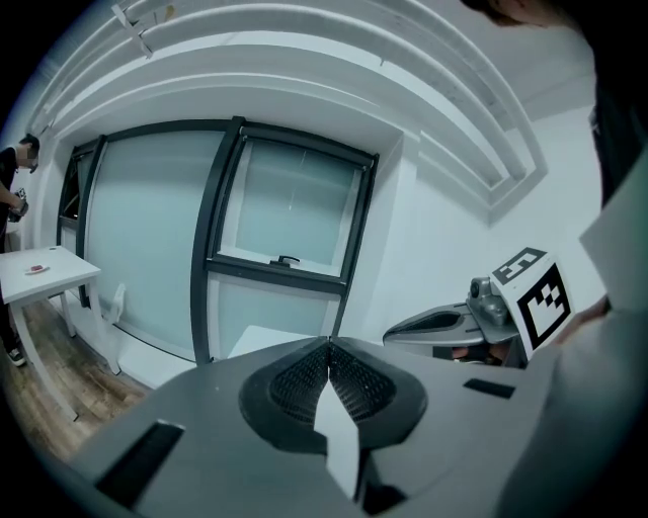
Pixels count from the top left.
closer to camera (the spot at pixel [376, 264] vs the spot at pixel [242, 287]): The spot at pixel [376, 264].
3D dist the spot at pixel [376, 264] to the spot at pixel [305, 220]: 47.9 cm.
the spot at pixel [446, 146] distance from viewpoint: 69.7 cm.
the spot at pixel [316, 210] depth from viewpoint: 88.5 cm.
